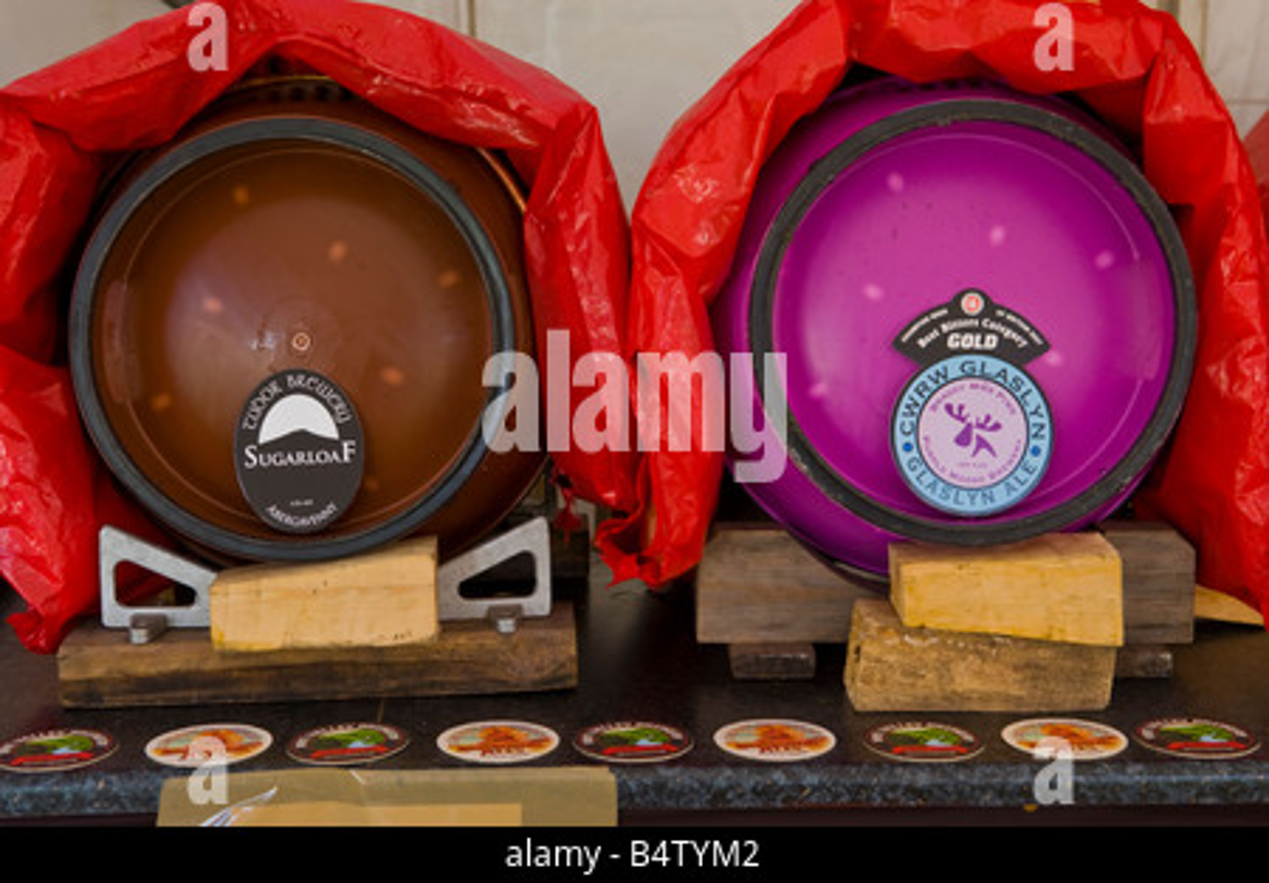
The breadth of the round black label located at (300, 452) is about 0.1 m.
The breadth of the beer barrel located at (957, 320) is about 0.4 m.
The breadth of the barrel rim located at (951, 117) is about 0.3 m.
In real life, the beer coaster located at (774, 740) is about 0.1 m long.
